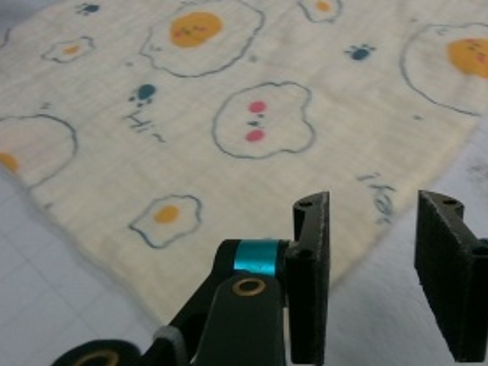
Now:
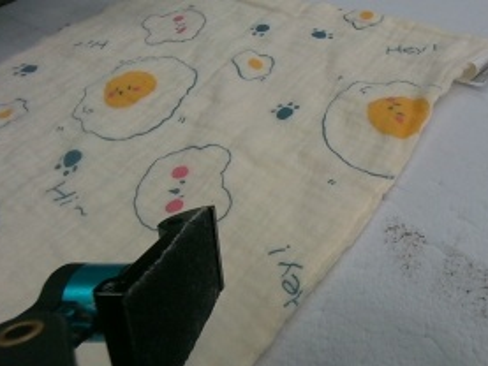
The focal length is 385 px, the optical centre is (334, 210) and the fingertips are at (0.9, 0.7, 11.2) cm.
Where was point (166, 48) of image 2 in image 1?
out of view
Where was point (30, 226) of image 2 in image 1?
[110, 148]
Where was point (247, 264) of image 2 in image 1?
[337, 187]
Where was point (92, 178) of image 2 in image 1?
[167, 110]
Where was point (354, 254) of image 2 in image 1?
[440, 189]
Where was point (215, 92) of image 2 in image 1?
[285, 33]
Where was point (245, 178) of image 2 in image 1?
[327, 113]
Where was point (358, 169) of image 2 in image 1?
[443, 106]
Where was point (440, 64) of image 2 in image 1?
out of view
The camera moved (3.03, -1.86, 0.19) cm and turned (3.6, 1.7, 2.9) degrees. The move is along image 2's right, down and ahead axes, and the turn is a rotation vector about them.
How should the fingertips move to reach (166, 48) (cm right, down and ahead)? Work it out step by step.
Match in image 1: out of view, so can't triangulate
Depth by eye ~ 27.4 cm
Right of the camera ~ -12.1 cm
Down from the camera ~ -11.7 cm
Offset = (right, down, depth) - fingertips = (-12.1, -11.7, 27.4) - (0.9, 0.7, 11.2) = (-13.0, -12.4, 16.2) cm
Between the fingers? no
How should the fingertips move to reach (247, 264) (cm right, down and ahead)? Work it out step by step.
Match in image 1: (337, 187)
Lens distortion: small
Corrected for the turn = (337, 187) rotated by (-3.6, -1.7, -2.9) degrees = (325, 211)
Parallax in x = 325 - 247 = 78 px
Pixels from centre = 325 - 334 = -9 px
Depth = (focal length * move right - pixels from centre * move ahead) / parallax = (385 * 3.03 - (-9) * 0.19) / 78 = (1166.55 - (-1.71)) / 78 = 1168.26 / 78 = 15.0 cm
Right of the camera = (x - centre x) * depth / focal length = (247 - 334) * 15.0 / 385 = -3.4 cm
Down from the camera = (y - centre y) * depth / focal length = (264 - 210) * 15.0 / 385 = 2.1 cm
Offset = (right, down, depth) - fingertips = (-3.4, 2.1, 15.0) - (0.9, 0.7, 11.2) = (-4.3, 1.4, 3.8) cm
Between the fingers? no
